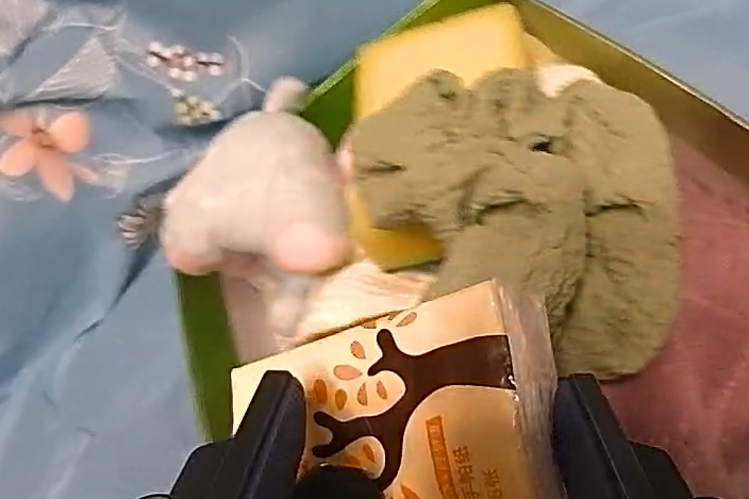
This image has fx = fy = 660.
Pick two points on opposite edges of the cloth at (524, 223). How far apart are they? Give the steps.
Real span ≈ 8.0 cm
Edges: (377, 223), (677, 223)
Span in pixels = 677 − 377 = 300 px
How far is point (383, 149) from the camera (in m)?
0.187
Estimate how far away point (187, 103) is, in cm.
43.1
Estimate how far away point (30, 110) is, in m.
0.408
